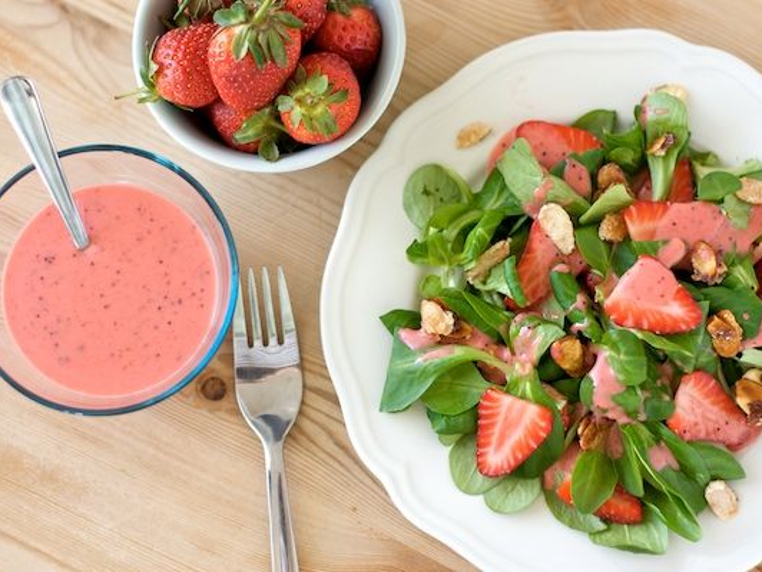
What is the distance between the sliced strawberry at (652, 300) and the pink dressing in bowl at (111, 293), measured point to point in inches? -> about 8.5 inches
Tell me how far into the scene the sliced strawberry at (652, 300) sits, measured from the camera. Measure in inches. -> about 23.5 inches
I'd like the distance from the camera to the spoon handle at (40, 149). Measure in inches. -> about 22.6 inches
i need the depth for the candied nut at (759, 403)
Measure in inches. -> about 23.6 inches
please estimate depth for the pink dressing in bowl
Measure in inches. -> about 23.9 inches
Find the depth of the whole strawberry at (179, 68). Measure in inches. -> about 22.7 inches
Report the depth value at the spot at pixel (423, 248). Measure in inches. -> about 24.0 inches
